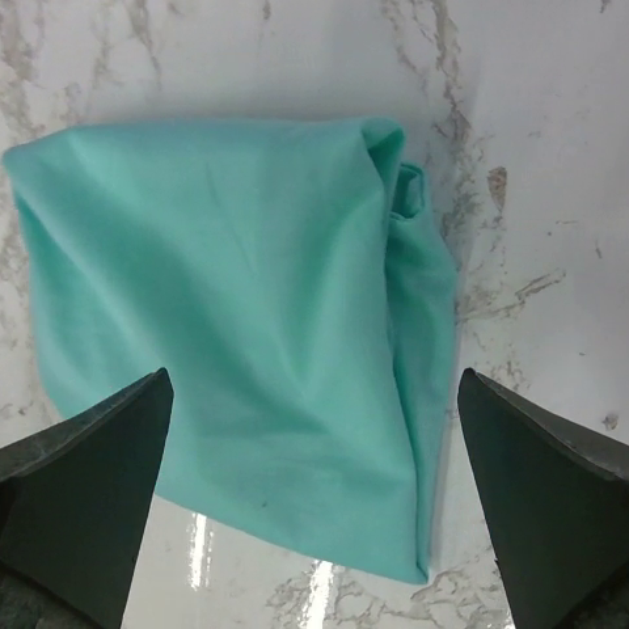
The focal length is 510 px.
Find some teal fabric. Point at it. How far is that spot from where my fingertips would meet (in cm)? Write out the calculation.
Where the fingertips would meet: at (313, 387), depth ≈ 14.9 cm
Teal fabric: at (265, 261), depth ≈ 21.4 cm
Ahead = object depth − fingertip depth = 21.4 − 14.9 = 6.5 cm
Right of the fingertips ≈ -2.1 cm
Down from the fingertips ≈ -4.3 cm
Total distance = √(ahead² + right² + down²) = √(6.5² + (-2.1)² + (-4.3)²) = 8.1 cm
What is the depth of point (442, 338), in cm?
20.2
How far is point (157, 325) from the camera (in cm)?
23.6
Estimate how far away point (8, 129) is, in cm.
30.8
